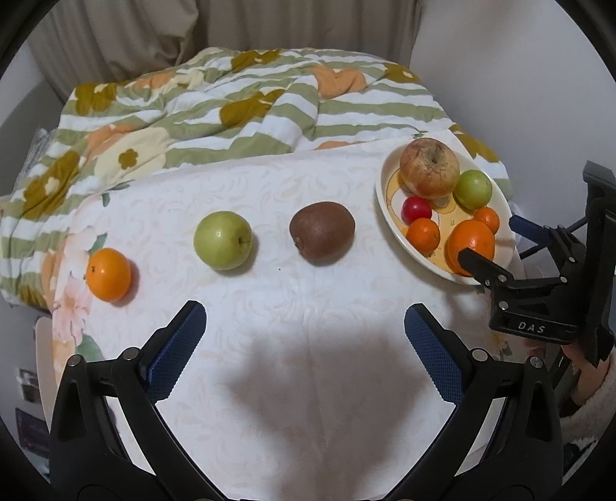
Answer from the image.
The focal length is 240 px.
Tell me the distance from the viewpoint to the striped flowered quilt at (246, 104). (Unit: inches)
23.4
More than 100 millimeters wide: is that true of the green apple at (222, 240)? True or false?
False.
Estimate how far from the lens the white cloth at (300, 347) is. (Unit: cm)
19.2
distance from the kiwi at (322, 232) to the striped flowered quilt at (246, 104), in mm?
571
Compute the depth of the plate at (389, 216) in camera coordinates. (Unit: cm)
21.6
